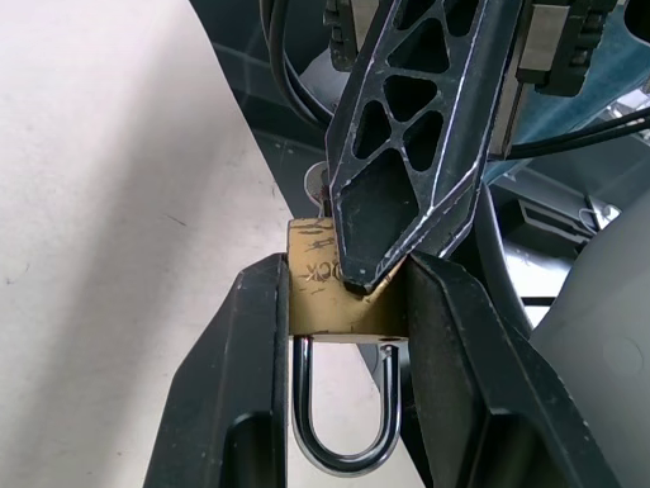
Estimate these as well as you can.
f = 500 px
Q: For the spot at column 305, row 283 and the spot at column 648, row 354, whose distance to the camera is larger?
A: The spot at column 648, row 354.
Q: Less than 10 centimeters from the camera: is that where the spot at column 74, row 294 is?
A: No.
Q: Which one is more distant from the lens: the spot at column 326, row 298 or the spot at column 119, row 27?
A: The spot at column 119, row 27.
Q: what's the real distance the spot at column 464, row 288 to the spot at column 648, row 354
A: 18.1 centimeters.
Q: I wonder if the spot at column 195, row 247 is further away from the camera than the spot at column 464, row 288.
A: Yes.
